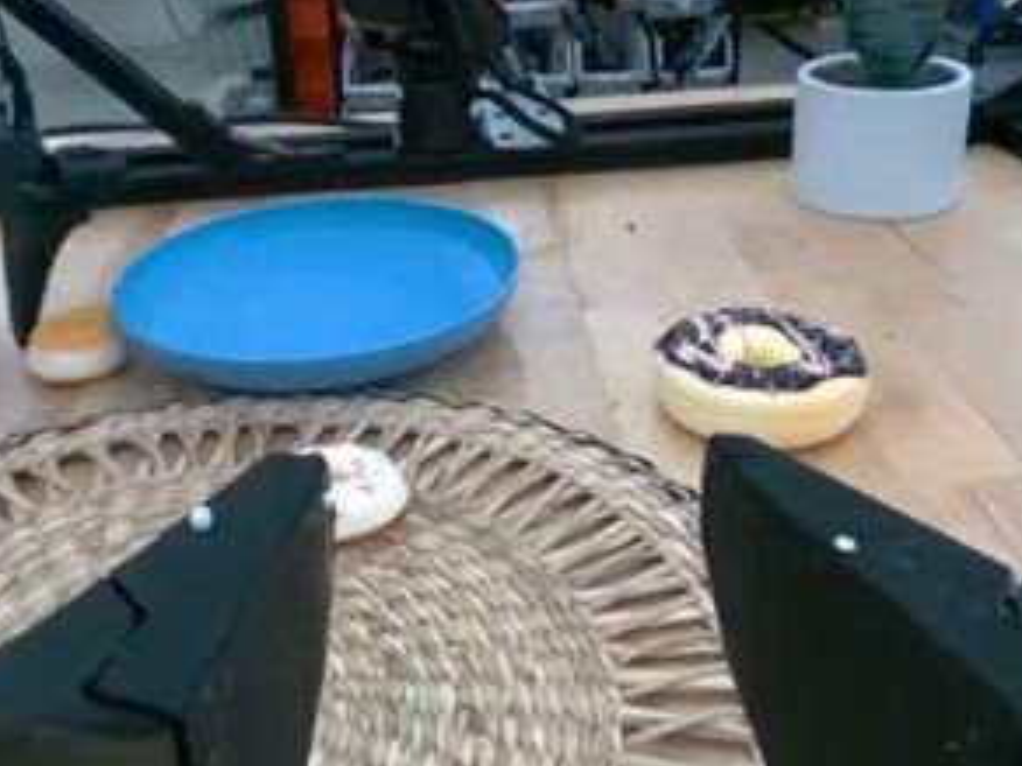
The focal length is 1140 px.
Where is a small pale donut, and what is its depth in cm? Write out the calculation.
Location: (761, 372)
Endpoints: (659, 377), (866, 377)
Span in the image = 866 − 659 = 207 px
Physical span ≈ 7.5 cm
Depth = focal length × physical span / span in the image = 1140 × 7.5 / 207 = 41.3 cm
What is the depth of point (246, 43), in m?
2.642
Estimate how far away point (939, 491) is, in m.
0.400
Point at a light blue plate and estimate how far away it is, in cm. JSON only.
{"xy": [309, 295], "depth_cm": 58.5}
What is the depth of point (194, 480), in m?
0.424
